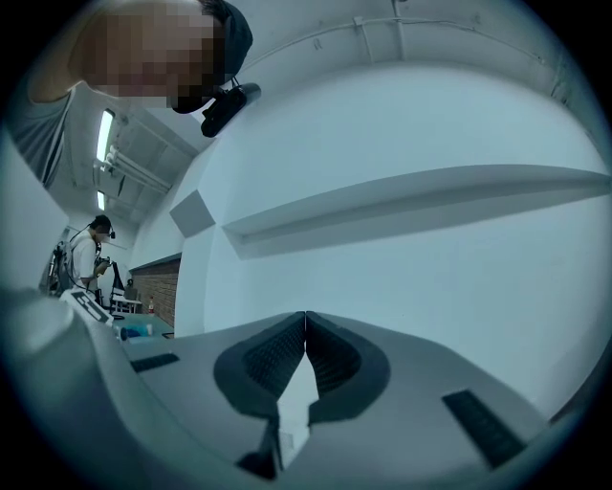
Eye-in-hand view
Tell me if the spot at pixel <181, 167> is farther away than the spot at pixel <334, 234>.
A: No
B: Yes
B
How much depth separates the spot at pixel <356, 178> from the spot at pixel <284, 281>?
A: 17.3 centimetres
B: 12.2 centimetres
A
How far is the spot at pixel <356, 178> from the spot at pixel <432, 195>?
A: 19.7 centimetres
B: 11.1 centimetres
C: 6.3 centimetres
D: 34.9 centimetres
D
is the spot at pixel <432, 195> further away than 30 centimetres from cam
A: No
B: Yes
B
I'm trying to figure out if the spot at pixel <256, 290> or the spot at pixel <403, 293> is closer to the camera. Which?
A: the spot at pixel <256, 290>
B: the spot at pixel <403, 293>
B
How far is the spot at pixel <403, 293> to the spot at pixel <284, 281>?
A: 25.7 centimetres
B: 47.1 centimetres
C: 7.7 centimetres
D: 14.0 centimetres
B
